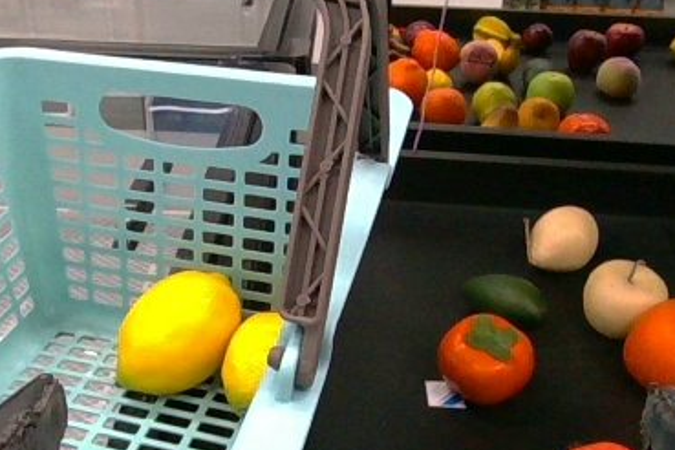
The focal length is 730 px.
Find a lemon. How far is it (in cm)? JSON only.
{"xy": [176, 330], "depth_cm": 43.3}
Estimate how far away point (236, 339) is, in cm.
43.8
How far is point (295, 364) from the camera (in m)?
0.211
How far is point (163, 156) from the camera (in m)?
0.458
